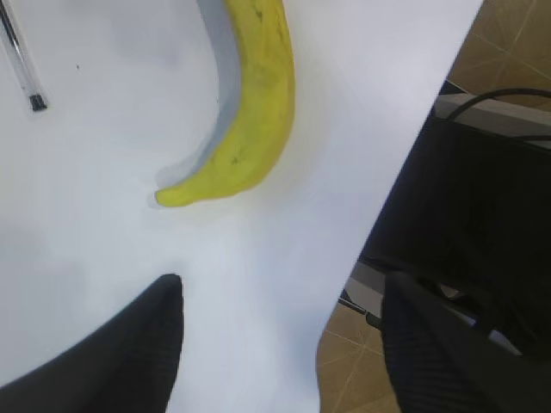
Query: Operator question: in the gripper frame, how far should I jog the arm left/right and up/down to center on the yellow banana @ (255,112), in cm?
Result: Left: 1.5 centimetres and up: 2.8 centimetres.
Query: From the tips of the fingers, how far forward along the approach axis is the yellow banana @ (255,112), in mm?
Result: 146 millimetres.
